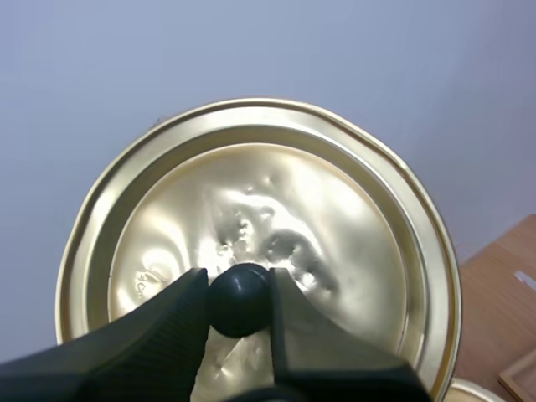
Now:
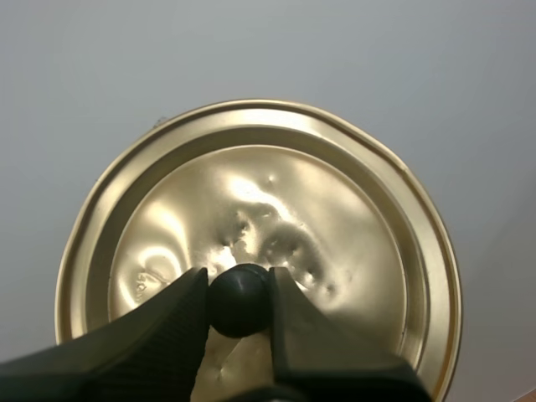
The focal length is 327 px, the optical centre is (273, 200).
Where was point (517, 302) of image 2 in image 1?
[459, 177]
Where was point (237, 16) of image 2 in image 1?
out of view
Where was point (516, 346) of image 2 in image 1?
[454, 222]
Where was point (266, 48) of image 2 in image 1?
out of view
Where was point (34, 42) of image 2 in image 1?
out of view
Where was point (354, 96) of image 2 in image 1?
out of view
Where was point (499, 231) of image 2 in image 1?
[447, 93]
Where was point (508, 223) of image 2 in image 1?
[458, 82]
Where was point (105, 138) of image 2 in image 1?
out of view
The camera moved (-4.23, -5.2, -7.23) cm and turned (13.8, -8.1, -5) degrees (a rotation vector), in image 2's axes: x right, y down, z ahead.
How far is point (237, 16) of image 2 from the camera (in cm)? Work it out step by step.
Match in image 1: out of view, so can't triangulate
Depth ~ 35.8 cm
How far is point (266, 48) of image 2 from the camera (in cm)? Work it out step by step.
Match in image 1: out of view, so can't triangulate
Depth ~ 36.3 cm
